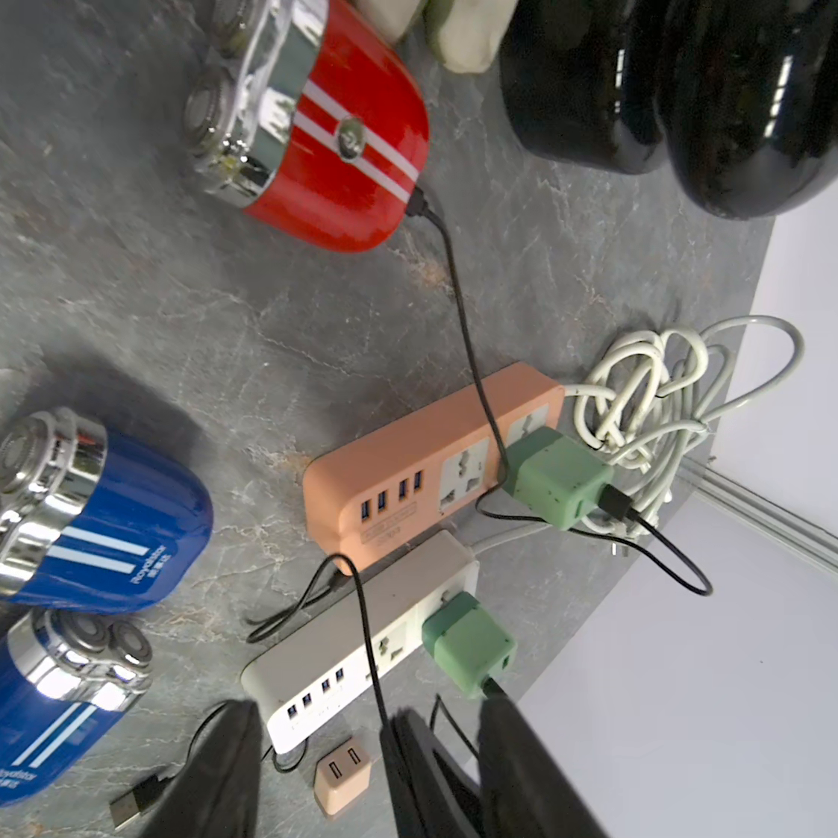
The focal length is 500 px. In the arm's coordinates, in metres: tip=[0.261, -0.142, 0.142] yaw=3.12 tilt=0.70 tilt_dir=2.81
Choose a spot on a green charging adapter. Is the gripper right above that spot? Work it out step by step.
Green charging adapter: pixel (470, 645)
Going straight down, the gripper lands at: (132, 412)
Gap right in the picture ≈ 0.131 m
Gap up in the picture ≈ -0.183 m
Picture right, in the arm's axes = (cos(yaw), sin(yaw)) = (cos(3.12), sin(3.12)) = (-1.000, 0.022)
Picture up, in the arm's axes = (-sin(yaw), cos(yaw)) = (-0.022, -1.000)
Move = gap right × picture right + gap up × picture up = 0.131 × (-1.000, 0.022) + (-0.183) × (-0.022, -1.000) = (-0.127, 0.186) m
New position = tip + move = (0.261, -0.142) + (-0.127, 0.186) = (0.134, 0.044) m
Length of the move = √((-0.127)² + 0.186²) = 0.225 m
Lined up (within 0.02 m)? 0.225 ≥ 0.02, so no
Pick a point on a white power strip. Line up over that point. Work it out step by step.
White power strip: pixel (306, 679)
Going straight down, the gripper lands at: (132, 412)
Gap right in the picture ≈ 0.037 m
Gap up in the picture ≈ -0.165 m
Picture right, in the arm's axes = (cos(yaw), sin(yaw)) = (cos(3.12), sin(3.12)) = (-1.000, 0.022)
Picture up, in the arm's axes = (-sin(yaw), cos(yaw)) = (-0.022, -1.000)
Move = gap right × picture right + gap up × picture up = 0.037 × (-1.000, 0.022) + (-0.165) × (-0.022, -1.000) = (-0.033, 0.166) m
New position = tip + move = (0.261, -0.142) + (-0.033, 0.166) = (0.228, 0.024) m
Length of the move = √((-0.033)² + 0.166²) = 0.169 m
Lined up before the move (within 0.02 m)? 0.169 ≥ 0.02, so no
